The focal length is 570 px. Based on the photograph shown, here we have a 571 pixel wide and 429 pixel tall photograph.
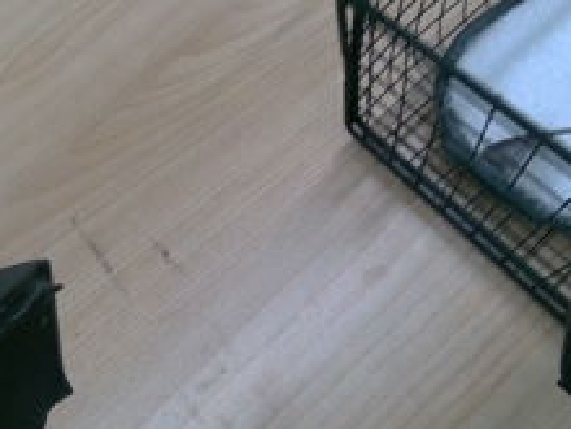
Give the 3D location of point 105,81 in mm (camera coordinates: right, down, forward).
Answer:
(-78, -57, 242)

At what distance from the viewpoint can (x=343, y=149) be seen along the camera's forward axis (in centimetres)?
21.9

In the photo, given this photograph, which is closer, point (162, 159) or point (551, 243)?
point (551, 243)

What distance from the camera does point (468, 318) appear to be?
0.193 metres

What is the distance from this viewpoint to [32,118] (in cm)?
24.0

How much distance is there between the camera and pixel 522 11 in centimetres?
21.8

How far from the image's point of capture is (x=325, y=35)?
237 millimetres

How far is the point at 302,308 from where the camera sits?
0.200 metres

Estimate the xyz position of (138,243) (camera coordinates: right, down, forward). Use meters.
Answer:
(-0.057, 0.011, 0.215)

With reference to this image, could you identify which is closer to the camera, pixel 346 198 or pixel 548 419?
pixel 548 419

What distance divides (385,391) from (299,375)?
0.029 m

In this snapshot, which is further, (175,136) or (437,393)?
(175,136)

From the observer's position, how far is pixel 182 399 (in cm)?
19.3

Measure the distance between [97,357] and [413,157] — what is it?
0.138 meters

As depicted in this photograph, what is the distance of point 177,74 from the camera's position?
0.786ft

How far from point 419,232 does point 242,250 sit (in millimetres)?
64

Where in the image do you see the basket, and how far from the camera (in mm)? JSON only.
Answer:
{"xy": [390, 144], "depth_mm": 216}

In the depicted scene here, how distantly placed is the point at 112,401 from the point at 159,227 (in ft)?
0.219
